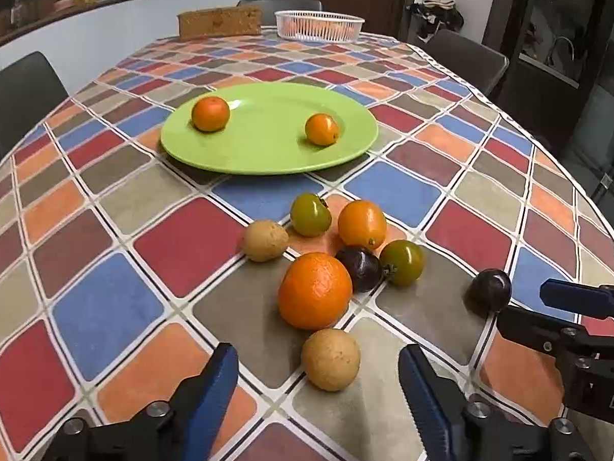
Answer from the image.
Question: What's the minimum gripper opening that fits around the tan fruit? Round it.
Answer: 3 centimeters.

Question: How far does the camera sit from the tan fruit? Round it.
Answer: 13 centimeters.

